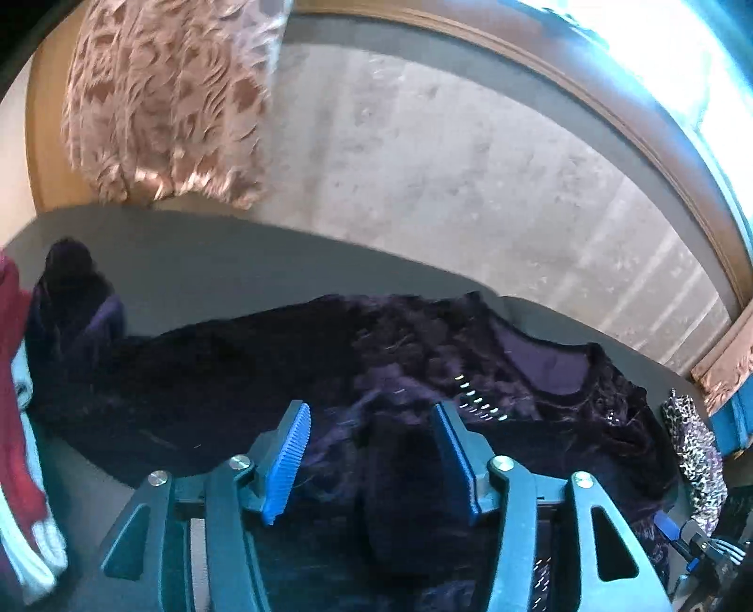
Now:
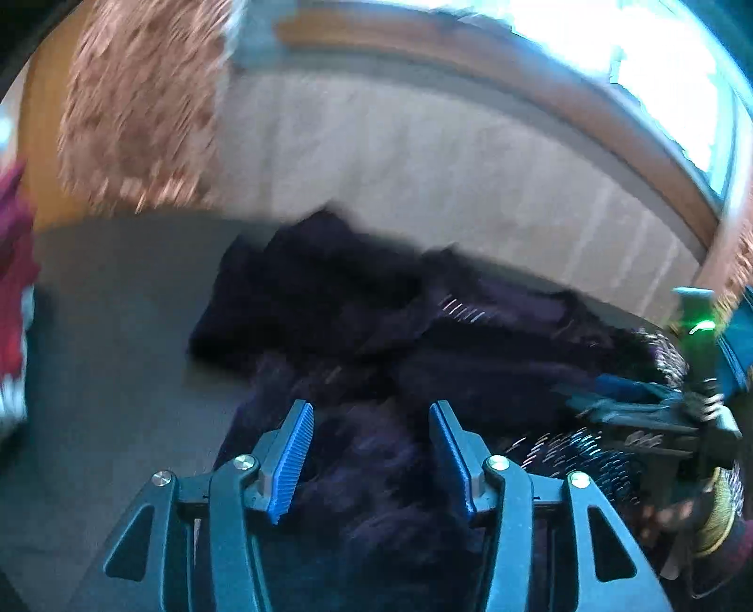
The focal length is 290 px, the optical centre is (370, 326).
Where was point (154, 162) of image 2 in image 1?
[176, 143]
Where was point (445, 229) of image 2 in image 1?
[508, 259]
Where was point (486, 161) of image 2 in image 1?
[566, 194]
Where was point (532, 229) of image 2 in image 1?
[594, 270]
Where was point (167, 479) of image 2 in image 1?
on the gripper
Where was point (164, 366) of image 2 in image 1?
hidden
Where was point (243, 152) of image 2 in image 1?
[286, 138]
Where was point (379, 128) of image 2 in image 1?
[456, 134]
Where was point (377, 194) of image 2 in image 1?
[443, 210]
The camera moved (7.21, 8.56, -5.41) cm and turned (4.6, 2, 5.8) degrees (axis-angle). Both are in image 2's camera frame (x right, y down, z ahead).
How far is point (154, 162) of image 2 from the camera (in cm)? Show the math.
Match in image 1: (176, 143)
Lens distortion: too large to triangulate
Estimated depth ≈ 32.4 cm
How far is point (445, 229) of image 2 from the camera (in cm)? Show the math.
Match in image 1: (508, 259)
Lens distortion: too large to triangulate
Estimated depth ≈ 54.1 cm
